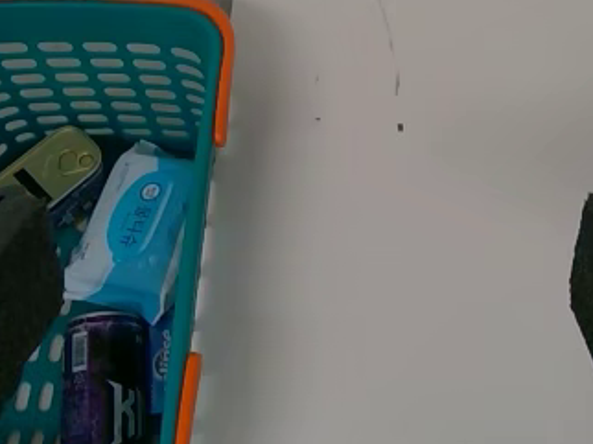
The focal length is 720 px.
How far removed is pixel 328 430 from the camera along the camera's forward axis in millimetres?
430

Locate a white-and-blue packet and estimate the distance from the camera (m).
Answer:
[135,238], 0.574 m

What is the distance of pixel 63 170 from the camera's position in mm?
603

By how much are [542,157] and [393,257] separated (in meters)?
0.13

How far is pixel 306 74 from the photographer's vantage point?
20.25 inches

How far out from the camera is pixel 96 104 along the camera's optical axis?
1.980 feet

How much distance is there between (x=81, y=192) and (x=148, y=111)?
3.33 inches

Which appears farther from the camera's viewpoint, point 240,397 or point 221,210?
point 221,210

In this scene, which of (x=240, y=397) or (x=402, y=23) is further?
(x=402, y=23)

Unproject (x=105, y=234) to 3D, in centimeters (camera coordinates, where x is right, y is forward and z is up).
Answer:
(-14.7, 58.2, -0.8)

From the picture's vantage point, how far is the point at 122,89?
0.58 meters

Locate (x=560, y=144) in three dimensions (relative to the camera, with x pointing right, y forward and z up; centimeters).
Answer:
(18.3, 48.0, 5.3)

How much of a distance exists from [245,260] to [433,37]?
214mm

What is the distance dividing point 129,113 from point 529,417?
391 mm

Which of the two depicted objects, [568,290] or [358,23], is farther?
[358,23]

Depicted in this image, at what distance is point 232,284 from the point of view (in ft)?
1.52

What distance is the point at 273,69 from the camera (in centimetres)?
51.8

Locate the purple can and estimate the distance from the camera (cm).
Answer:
[104, 432], 51.8 cm

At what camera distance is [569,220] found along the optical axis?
0.46m
